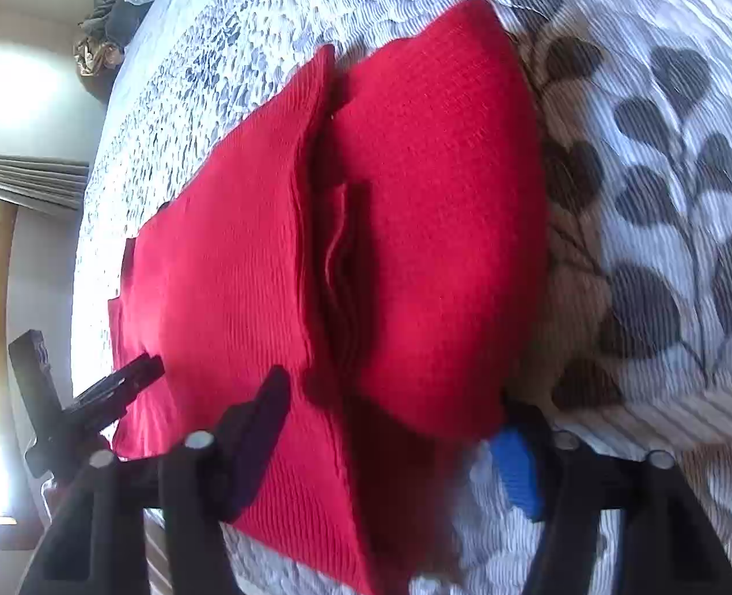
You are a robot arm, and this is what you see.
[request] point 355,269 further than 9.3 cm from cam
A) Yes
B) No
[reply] A)
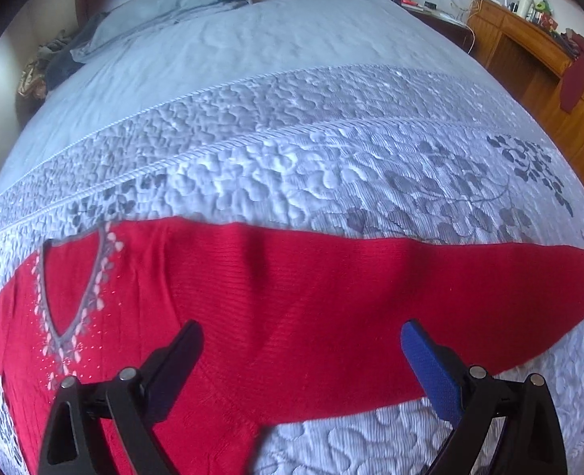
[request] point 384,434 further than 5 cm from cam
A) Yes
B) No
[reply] A)
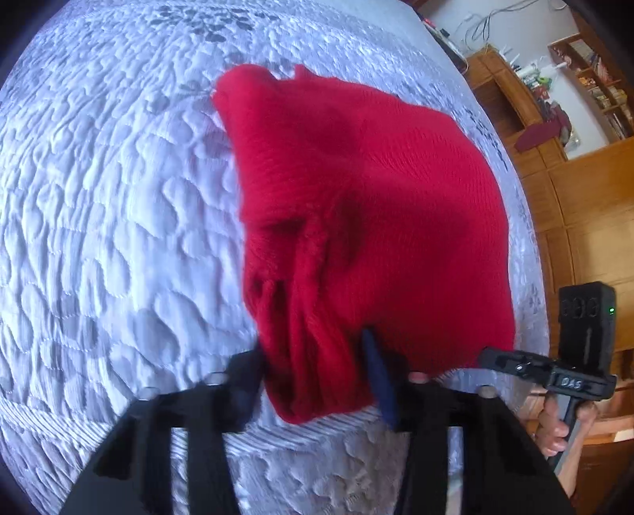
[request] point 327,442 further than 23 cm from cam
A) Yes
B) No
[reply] B)
